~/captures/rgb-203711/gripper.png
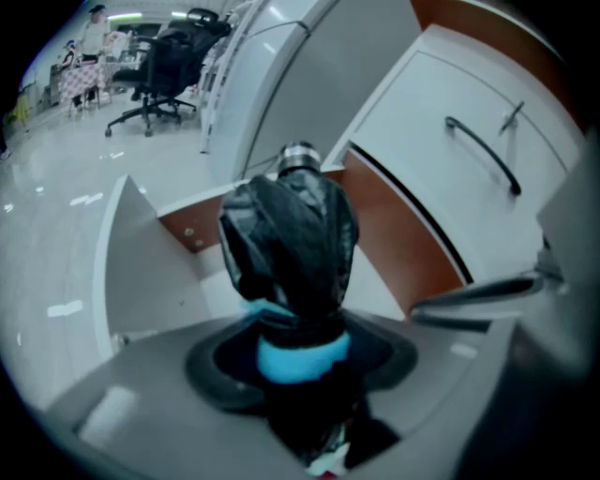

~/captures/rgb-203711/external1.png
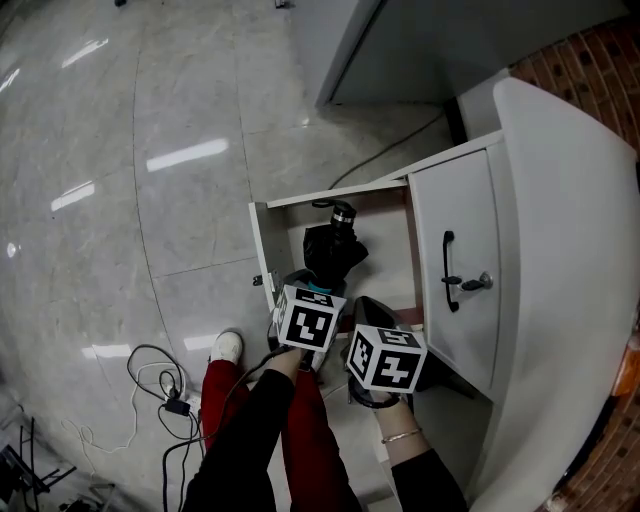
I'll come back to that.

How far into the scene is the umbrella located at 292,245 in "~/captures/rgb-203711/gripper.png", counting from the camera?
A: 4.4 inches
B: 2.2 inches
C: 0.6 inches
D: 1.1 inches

B

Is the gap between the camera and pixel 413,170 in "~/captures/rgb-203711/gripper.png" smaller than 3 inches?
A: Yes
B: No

B

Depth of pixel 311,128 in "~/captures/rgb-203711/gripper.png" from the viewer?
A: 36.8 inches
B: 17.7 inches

B

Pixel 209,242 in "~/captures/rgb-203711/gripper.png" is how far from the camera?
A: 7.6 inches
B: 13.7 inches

A

